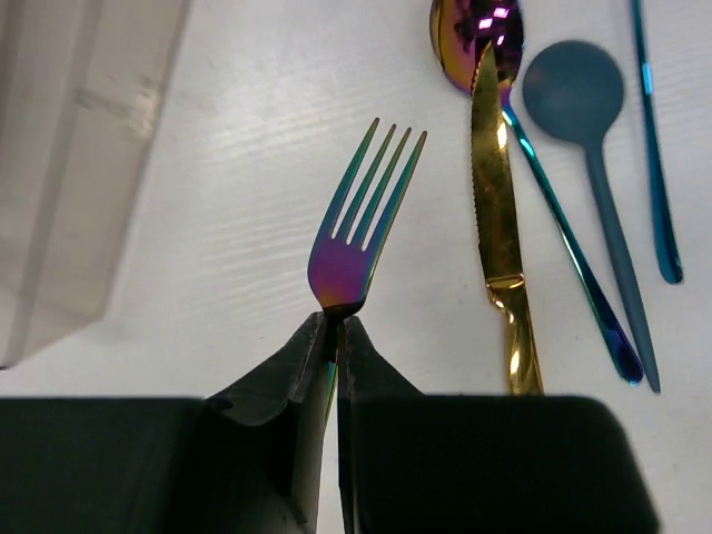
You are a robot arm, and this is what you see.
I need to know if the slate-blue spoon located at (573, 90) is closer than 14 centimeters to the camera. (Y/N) N
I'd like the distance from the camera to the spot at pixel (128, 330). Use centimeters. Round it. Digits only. 24
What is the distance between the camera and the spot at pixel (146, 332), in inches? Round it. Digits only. 9
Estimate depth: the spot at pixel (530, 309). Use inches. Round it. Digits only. 9
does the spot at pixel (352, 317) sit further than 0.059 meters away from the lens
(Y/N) Y
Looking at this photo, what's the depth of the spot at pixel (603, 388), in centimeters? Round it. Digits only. 22
